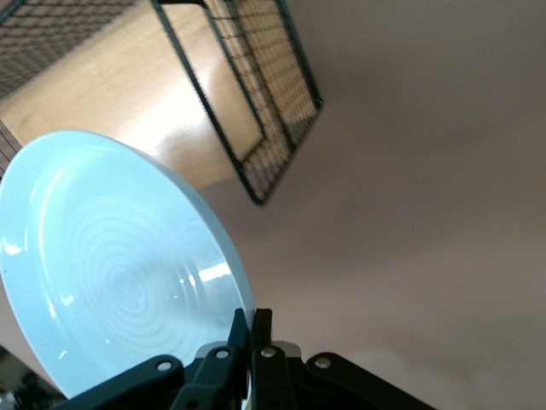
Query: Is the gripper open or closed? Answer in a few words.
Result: Closed, or nearly closed
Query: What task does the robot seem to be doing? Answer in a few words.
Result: Moving a plate near a rack
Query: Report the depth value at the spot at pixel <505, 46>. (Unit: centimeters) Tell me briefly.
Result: Depth: 32.2 cm.
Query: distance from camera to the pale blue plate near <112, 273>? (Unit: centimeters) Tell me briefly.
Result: 20.0 cm or so.
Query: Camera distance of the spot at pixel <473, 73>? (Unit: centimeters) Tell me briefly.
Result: Close to 34.2 cm.
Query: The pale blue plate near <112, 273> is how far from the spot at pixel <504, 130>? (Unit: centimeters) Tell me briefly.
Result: 40.5 cm or so.
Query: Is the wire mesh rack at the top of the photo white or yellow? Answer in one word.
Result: Black
